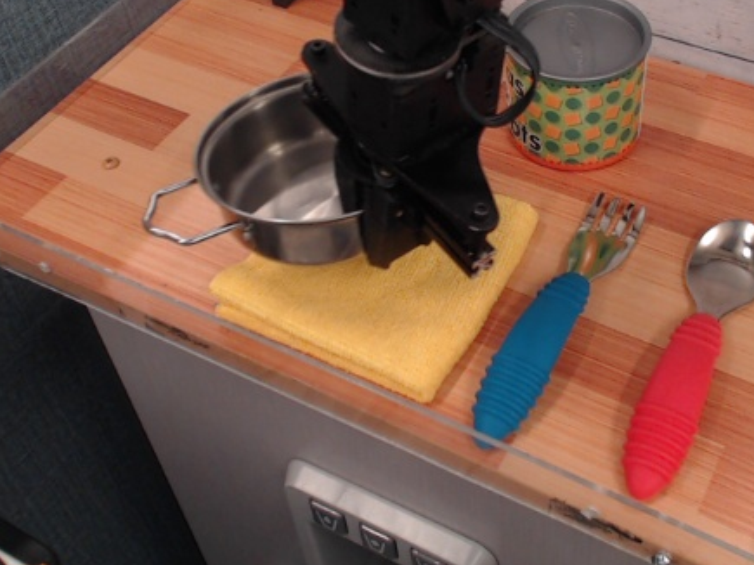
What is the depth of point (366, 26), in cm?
31.6
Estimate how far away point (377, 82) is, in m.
0.317
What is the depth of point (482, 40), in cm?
33.4
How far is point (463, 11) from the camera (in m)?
0.304
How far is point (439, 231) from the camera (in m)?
0.360
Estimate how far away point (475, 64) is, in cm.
34.0
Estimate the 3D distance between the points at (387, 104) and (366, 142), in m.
0.028
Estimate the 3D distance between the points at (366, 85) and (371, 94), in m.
0.003
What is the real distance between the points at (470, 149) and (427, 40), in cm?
5.5
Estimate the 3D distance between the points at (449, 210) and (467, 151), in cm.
2.6
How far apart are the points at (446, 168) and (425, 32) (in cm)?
5.7
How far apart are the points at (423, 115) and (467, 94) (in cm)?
1.8
